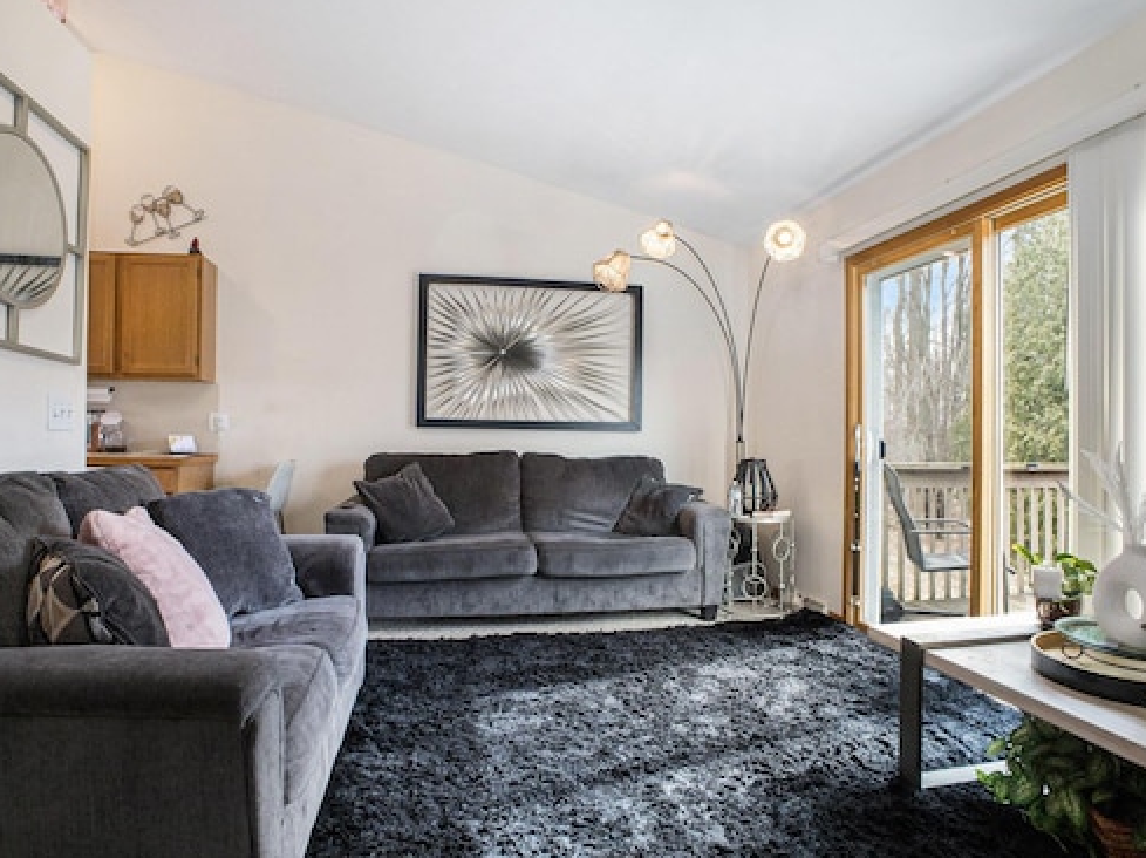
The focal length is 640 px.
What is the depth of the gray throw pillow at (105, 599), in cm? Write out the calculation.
Opposite edges: (24, 617), (162, 618)
True span ≈ 26.6 cm
Span in the image = √((162 − 24)² + (618 − 617)²) = 138 px
Depth = focal length × true span ÷ span in the image = 640 × 26.6 ÷ 138 = 123.4 cm
